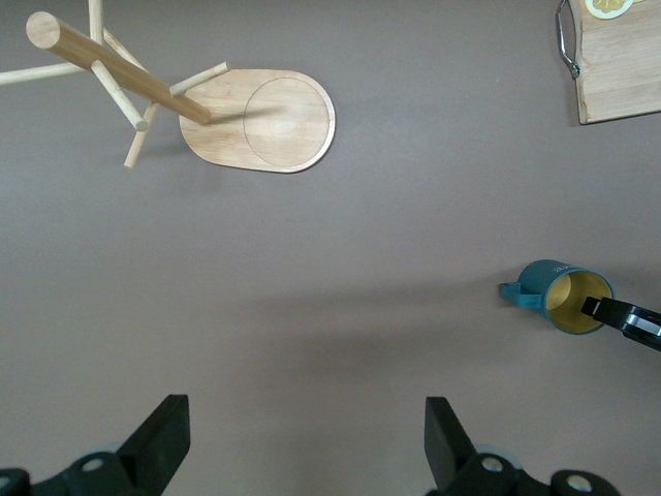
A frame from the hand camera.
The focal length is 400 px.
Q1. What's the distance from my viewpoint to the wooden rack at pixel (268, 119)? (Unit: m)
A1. Its depth is about 0.547 m.

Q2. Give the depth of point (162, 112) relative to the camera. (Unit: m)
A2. Around 0.564 m.

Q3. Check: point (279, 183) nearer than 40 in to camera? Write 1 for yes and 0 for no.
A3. 1

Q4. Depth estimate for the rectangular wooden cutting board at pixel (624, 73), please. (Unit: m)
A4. Roughly 0.500 m.

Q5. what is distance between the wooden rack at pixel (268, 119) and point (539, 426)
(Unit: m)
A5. I get 0.593 m.

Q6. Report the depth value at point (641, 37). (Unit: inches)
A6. Around 19.4 in.

